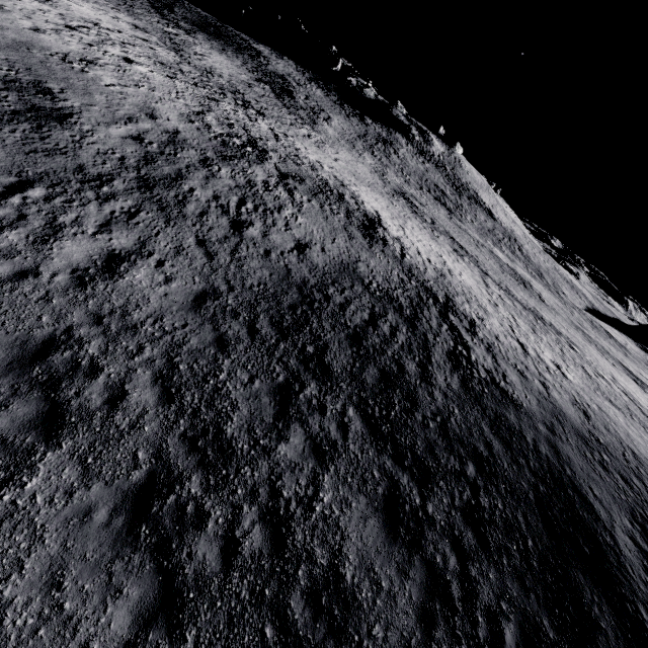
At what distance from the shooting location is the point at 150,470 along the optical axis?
6719mm

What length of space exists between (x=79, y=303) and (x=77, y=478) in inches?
175

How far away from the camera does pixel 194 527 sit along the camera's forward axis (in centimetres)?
642

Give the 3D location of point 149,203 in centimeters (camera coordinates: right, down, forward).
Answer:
(-659, -456, 1222)

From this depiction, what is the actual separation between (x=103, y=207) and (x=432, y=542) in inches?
560

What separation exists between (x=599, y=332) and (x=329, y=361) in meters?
58.2

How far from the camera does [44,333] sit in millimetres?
7520

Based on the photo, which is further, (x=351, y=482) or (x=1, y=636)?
(x=351, y=482)

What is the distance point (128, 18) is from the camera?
108 feet

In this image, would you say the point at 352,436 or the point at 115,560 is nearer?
the point at 115,560

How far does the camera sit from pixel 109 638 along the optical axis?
504cm

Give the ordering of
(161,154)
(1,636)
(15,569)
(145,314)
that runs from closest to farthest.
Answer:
(1,636)
(15,569)
(145,314)
(161,154)

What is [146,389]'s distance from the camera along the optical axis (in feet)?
25.4

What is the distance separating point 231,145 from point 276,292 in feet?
42.1

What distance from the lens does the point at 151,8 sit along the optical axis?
45.9 meters

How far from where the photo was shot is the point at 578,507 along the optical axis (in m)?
11.3

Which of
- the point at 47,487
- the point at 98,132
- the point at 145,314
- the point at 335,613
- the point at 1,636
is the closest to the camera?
the point at 1,636

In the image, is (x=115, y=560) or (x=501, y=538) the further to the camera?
(x=501, y=538)

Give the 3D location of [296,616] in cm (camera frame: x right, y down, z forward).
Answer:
(-53, 556, 617)

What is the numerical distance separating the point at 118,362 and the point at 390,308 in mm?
11113

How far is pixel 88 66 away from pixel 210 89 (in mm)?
13083

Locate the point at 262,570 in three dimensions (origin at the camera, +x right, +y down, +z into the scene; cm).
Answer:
(-122, 490, 643)

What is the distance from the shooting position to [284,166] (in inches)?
876
